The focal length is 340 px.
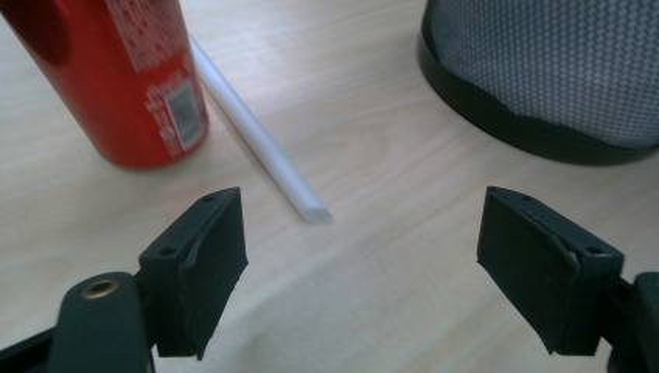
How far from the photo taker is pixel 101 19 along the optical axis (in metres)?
0.110

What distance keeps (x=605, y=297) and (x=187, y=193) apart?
0.520ft

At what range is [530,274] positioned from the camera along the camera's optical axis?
78 millimetres

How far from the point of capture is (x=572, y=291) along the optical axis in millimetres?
66

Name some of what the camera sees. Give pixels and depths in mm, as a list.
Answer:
- can (132, 76): 128 mm

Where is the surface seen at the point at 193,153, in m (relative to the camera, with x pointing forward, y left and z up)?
(0.178, 0.072, 0.018)

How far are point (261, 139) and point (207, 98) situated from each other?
0.165 ft

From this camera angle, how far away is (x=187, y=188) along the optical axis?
16.5cm

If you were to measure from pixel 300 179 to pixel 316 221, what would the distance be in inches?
0.93

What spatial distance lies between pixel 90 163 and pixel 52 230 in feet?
0.123

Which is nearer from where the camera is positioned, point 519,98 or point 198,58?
point 519,98

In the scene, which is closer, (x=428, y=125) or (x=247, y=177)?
(x=247, y=177)

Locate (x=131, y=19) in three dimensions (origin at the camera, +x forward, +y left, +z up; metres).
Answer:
(0.114, 0.068, 0.057)

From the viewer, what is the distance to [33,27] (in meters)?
0.111

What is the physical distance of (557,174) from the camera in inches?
7.80

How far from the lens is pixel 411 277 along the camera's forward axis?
151 millimetres

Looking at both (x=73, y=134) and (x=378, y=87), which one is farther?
(x=378, y=87)

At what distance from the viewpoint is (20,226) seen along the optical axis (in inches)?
5.72
